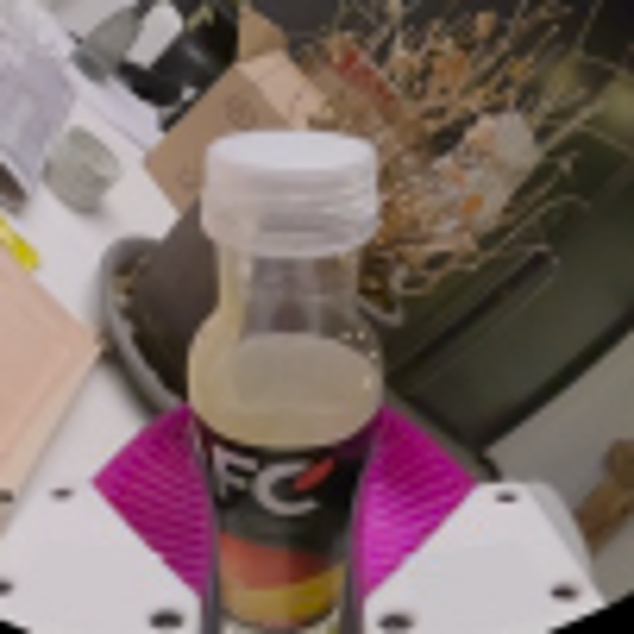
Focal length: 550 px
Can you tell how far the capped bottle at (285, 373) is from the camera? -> about 11 centimetres
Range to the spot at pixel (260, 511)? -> about 12 centimetres
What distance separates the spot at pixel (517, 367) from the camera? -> about 374 centimetres
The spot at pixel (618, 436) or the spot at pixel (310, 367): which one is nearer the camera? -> the spot at pixel (310, 367)
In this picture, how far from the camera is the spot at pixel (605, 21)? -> about 238 centimetres
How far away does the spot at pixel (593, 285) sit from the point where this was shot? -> about 346 centimetres
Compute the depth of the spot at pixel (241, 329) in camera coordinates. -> about 11 centimetres
